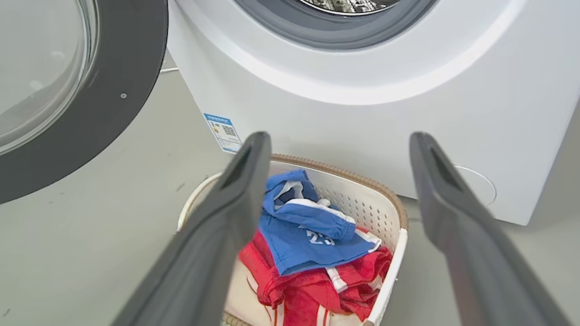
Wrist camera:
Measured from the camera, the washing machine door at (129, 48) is 0.475 metres away.
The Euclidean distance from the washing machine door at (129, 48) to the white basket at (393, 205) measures 0.407 metres.
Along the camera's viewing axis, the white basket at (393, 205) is 0.477 metres out.
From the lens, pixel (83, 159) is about 0.520 metres away.
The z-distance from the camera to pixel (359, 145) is 0.559 metres.
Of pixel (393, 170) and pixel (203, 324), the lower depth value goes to pixel (203, 324).
